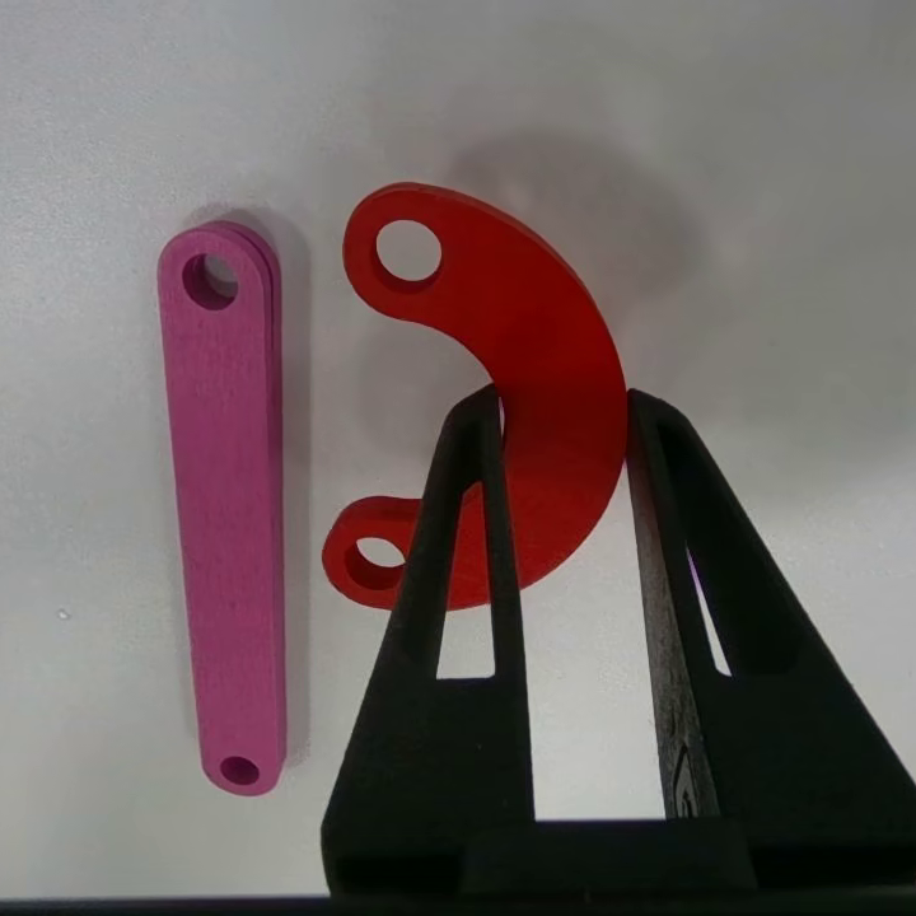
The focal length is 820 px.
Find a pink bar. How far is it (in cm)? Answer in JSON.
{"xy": [224, 379], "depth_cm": 14.0}
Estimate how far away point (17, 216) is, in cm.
13.7
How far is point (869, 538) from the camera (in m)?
0.15
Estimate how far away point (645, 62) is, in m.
0.12
